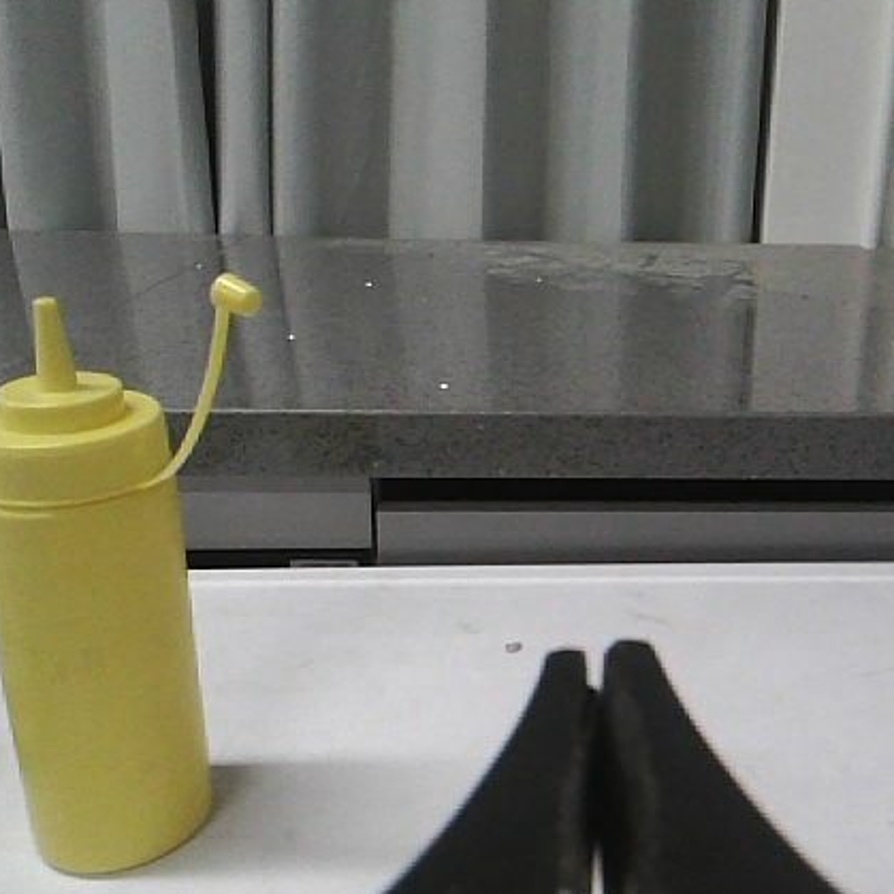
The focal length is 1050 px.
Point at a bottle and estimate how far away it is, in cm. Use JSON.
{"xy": [71, 474], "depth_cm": 32.5}
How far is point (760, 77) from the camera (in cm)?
115.9
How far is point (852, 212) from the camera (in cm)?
119.8
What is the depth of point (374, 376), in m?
0.638
